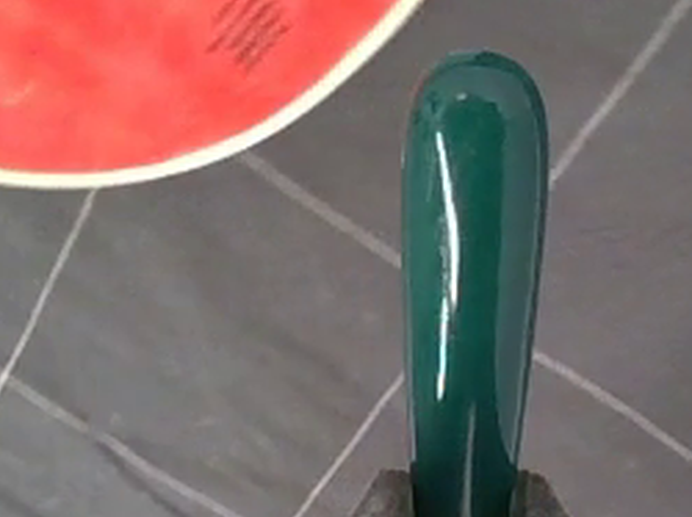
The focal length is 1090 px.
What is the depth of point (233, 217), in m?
0.26
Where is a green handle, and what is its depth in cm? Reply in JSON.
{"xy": [477, 134], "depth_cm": 11.2}
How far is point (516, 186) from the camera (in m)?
0.12
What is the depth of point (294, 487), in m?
0.30
